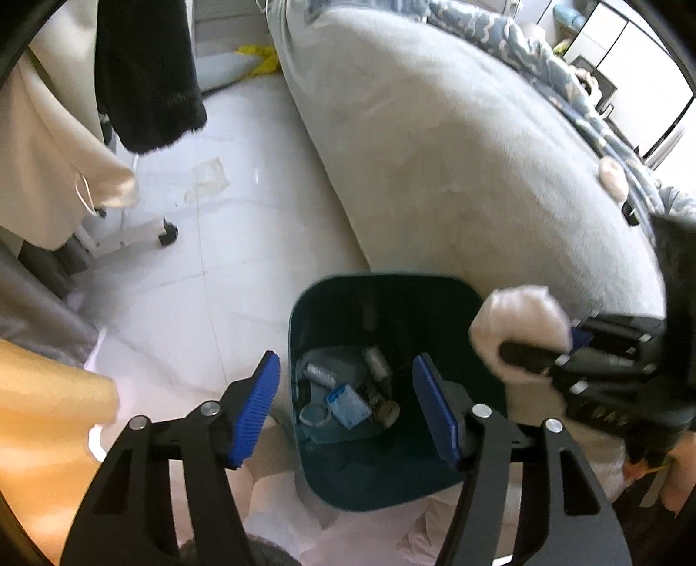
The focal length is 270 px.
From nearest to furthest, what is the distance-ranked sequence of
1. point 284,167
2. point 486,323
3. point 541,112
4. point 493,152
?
1. point 486,323
2. point 493,152
3. point 541,112
4. point 284,167

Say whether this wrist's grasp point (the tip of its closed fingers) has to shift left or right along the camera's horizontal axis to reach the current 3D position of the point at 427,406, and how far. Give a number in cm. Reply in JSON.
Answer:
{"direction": "right", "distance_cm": 3.2}

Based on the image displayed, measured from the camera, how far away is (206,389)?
1.380ft

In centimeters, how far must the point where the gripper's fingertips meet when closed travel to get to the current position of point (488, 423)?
7.8

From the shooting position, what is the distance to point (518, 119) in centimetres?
21.7

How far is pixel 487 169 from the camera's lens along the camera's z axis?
228 mm

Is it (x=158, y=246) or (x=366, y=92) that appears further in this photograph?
(x=158, y=246)

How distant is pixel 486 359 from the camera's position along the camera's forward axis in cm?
16.2

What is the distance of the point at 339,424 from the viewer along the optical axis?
432 millimetres

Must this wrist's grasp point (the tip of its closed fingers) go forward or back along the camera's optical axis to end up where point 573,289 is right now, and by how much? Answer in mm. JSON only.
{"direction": "forward", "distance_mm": 40}

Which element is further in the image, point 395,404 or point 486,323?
point 395,404

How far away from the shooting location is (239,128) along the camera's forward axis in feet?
2.28

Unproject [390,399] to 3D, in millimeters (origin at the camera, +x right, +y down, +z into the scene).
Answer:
(83, 204, 457)

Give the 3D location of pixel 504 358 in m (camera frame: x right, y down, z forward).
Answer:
(0.103, 0.045, 0.147)

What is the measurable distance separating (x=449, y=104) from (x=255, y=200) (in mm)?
487

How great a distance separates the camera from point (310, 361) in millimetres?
463

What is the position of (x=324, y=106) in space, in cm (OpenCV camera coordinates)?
(-4.7, -41.3, 50.6)

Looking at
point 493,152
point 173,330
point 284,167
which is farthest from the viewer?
point 284,167

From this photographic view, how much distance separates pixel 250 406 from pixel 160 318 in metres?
0.49

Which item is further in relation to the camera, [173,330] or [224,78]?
[224,78]

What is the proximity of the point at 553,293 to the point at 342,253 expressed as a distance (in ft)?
1.49

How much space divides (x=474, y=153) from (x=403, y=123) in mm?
129

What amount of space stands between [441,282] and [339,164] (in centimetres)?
34.9

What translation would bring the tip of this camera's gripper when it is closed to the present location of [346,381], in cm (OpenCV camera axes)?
(0.1, 13.2, 33.2)

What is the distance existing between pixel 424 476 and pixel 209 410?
262mm

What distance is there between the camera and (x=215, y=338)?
1.508 ft

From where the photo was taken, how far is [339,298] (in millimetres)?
296
